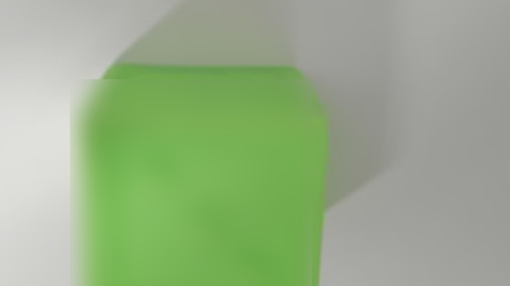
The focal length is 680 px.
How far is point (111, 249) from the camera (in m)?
0.155
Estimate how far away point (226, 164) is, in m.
0.149
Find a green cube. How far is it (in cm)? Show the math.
Position in the image: (203, 159)
Opposite edges: (84, 200), (325, 202)
Span in the image = √((325 − 84)² + (202 − 200)²) = 241 px
True span ≈ 5.4 cm
Depth = focal length × true span / span in the image = 680 × 5.4 / 241 = 15.2 cm
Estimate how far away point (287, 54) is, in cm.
19.2
